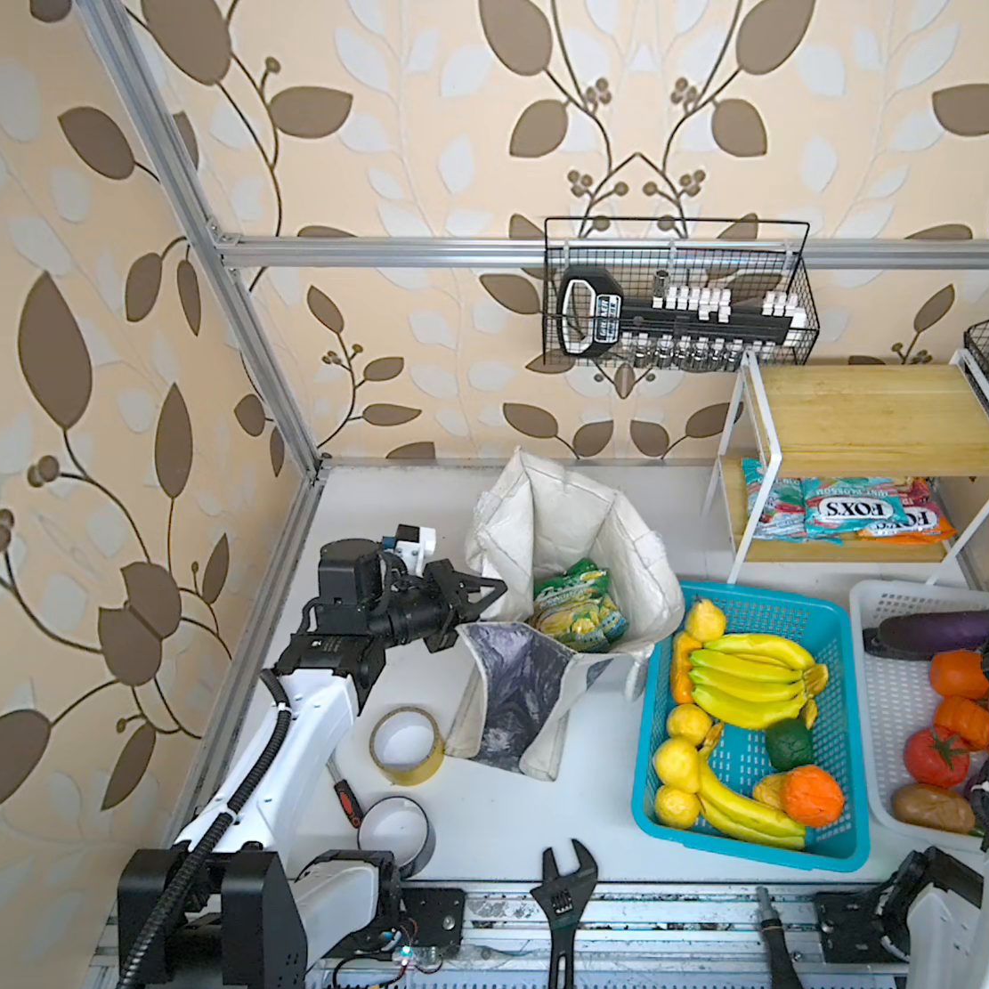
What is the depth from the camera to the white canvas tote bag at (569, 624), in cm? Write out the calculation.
Edge pixels: (554, 773), (584, 474)
Physical size ≈ 40.2 cm
Apparent size = √((584 - 554)² + (773 - 474)²) = 301 px
Focal length ≈ 660 px
Depth = focal length × physical size / apparent size = 660 × 40.2 / 301 = 88.1 cm
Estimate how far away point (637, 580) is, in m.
0.840
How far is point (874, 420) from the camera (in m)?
0.817
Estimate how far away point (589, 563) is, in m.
1.005
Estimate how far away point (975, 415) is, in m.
0.829
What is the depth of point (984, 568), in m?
1.133
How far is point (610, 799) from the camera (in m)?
0.843
